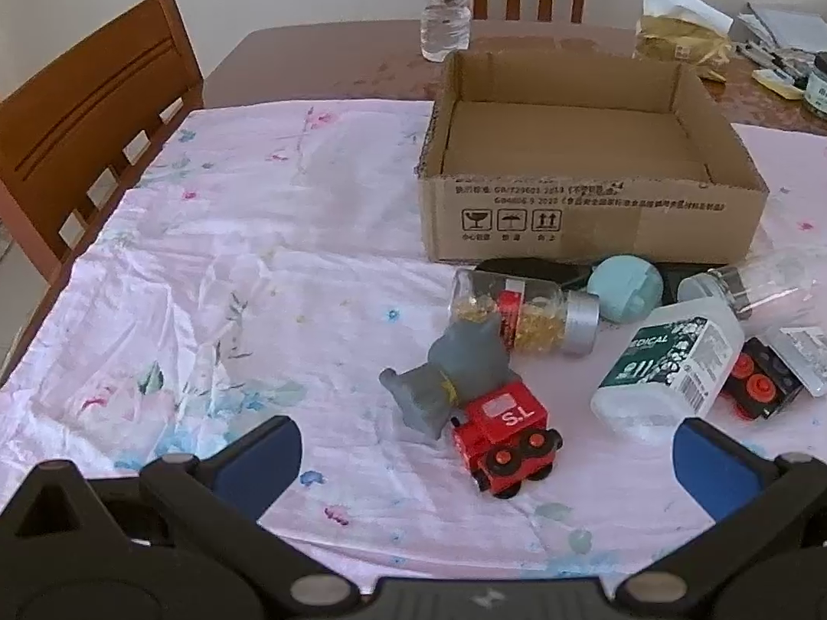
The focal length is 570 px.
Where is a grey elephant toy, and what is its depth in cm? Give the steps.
Location: (466, 361)
Edge pixels: (401, 410), (502, 342)
Size in pixels = sqrt((502 - 401)**2 + (410 - 342)**2) = 122 px
Real size ~ 6.8 cm
Distance from the camera = focal length * real size / size in pixels = 570 * 6.8 / 122 = 31.8 cm
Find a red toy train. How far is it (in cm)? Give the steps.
Location: (505, 441)
Edge pixels: (482, 397), (529, 479)
Size in pixels = sqrt((529 - 482)**2 + (479 - 397)**2) = 95 px
Real size ~ 5.2 cm
Distance from the camera = focal length * real size / size in pixels = 570 * 5.2 / 95 = 31.2 cm
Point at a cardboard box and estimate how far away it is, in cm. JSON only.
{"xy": [547, 154], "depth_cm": 50.9}
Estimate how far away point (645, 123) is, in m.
0.565
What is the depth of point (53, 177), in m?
0.466
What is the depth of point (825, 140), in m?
0.590
